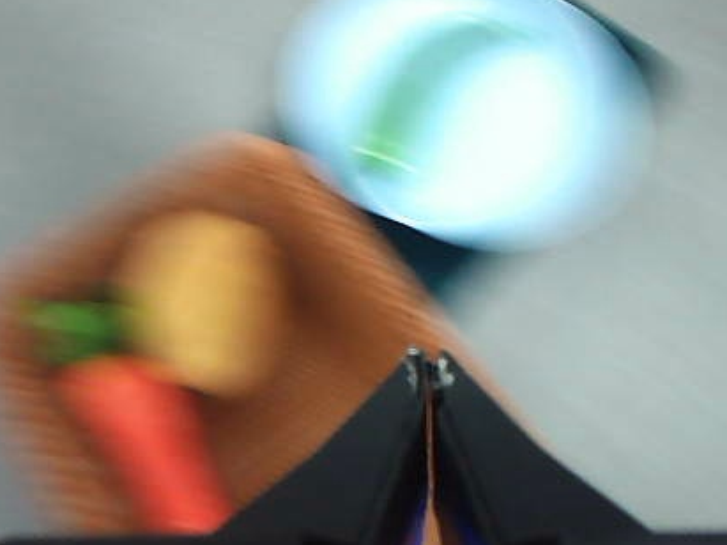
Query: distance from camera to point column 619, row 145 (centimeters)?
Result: 50.5 cm.
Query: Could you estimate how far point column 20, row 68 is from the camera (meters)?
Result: 0.577 m.
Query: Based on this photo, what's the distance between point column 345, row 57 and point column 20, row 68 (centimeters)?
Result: 22.7 cm.
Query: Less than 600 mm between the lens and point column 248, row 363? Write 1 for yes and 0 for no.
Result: 1
